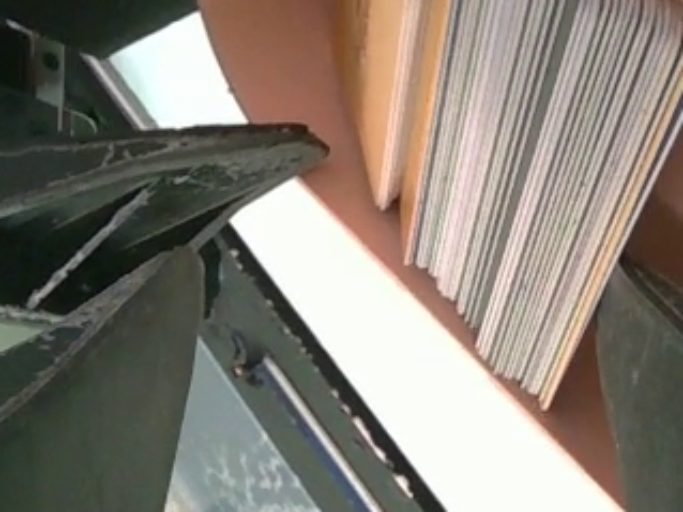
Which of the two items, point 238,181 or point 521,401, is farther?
point 238,181

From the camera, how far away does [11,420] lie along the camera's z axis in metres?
0.083

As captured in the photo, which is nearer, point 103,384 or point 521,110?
point 103,384

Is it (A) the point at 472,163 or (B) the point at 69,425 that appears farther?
(A) the point at 472,163

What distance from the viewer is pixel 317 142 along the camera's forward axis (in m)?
0.201

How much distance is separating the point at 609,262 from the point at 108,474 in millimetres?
76

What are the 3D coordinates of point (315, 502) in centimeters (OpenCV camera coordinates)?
(-1.2, 12.3, 48.4)

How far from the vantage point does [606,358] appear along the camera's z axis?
0.138 m

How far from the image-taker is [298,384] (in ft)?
1.423

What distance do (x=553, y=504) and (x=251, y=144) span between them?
0.156 m

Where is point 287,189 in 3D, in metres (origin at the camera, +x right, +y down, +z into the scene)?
(-0.019, -0.025, 0.340)

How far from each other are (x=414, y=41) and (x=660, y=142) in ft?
0.185

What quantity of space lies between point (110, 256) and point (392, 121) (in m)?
0.084

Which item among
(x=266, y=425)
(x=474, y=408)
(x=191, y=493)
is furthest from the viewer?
(x=191, y=493)

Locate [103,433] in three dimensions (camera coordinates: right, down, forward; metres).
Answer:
(-0.025, 0.019, 0.103)

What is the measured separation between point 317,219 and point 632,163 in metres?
0.213

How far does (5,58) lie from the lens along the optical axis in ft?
0.813

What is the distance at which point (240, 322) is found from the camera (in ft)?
1.504

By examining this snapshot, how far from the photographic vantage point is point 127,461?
0.112 metres

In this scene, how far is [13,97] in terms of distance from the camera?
0.776ft

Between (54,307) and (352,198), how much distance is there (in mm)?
75

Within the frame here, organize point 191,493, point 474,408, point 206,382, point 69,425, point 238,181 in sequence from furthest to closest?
point 191,493 > point 206,382 > point 474,408 > point 238,181 > point 69,425

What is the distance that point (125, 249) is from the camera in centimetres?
22.9
